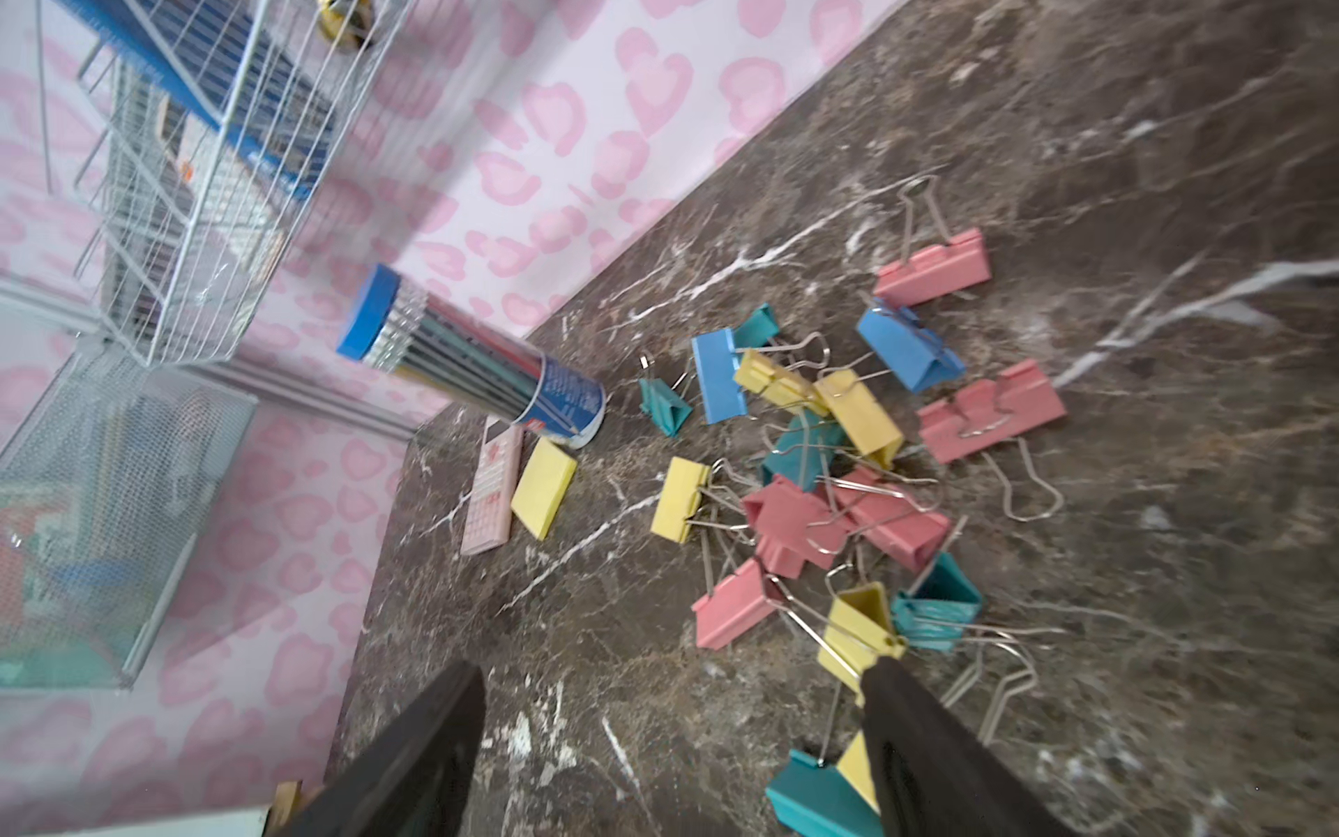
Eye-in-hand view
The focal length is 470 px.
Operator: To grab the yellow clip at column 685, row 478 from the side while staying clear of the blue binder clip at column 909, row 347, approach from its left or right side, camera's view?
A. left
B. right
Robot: A. left
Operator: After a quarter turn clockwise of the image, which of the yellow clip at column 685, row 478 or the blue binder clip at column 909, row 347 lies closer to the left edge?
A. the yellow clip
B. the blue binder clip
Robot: A. the yellow clip
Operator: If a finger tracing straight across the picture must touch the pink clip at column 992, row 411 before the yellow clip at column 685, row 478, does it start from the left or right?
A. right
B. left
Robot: A. right
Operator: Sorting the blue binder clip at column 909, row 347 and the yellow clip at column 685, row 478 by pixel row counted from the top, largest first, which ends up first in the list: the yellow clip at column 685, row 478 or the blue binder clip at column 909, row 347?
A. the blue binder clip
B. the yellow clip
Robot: B. the yellow clip
